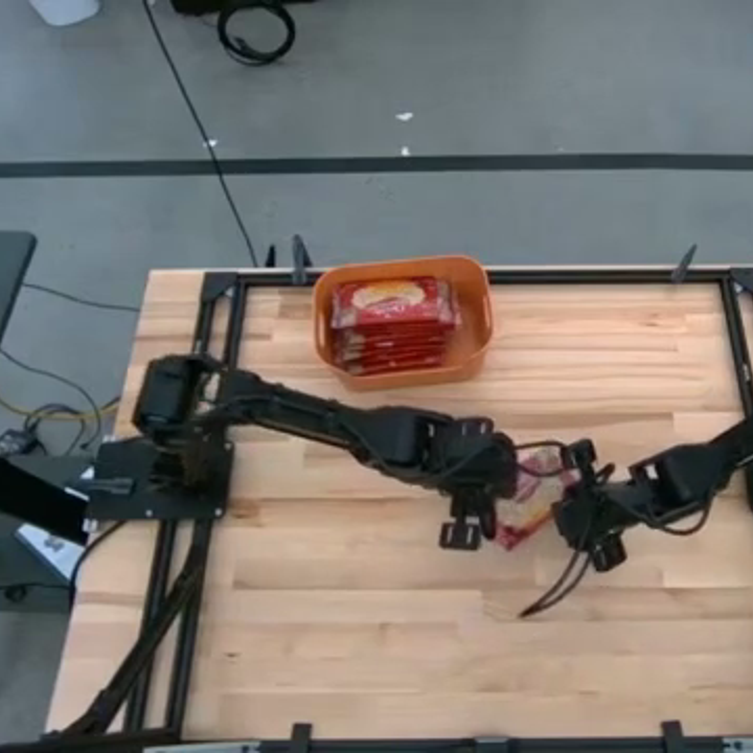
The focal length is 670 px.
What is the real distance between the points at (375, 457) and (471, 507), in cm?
20.6
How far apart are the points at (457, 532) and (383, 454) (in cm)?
19.5
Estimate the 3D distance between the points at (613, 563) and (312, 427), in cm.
47.1
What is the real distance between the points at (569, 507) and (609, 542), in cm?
10.0
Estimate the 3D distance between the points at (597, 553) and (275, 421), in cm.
48.1
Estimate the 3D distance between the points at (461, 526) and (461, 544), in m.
0.024
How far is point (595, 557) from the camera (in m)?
0.919
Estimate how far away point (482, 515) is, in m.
0.893
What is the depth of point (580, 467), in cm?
91.8
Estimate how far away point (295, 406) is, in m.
0.700
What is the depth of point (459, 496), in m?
0.867
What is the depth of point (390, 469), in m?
0.745
